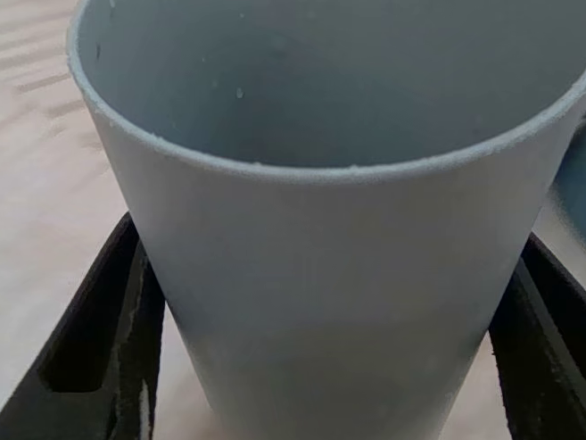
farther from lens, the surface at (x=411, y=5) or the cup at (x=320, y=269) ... the surface at (x=411, y=5)
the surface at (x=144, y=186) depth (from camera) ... 3 in
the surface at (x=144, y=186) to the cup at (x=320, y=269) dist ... 1 in
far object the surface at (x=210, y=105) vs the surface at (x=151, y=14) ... the surface at (x=210, y=105)
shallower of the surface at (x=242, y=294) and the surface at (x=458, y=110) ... the surface at (x=242, y=294)
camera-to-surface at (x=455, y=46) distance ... 4 in
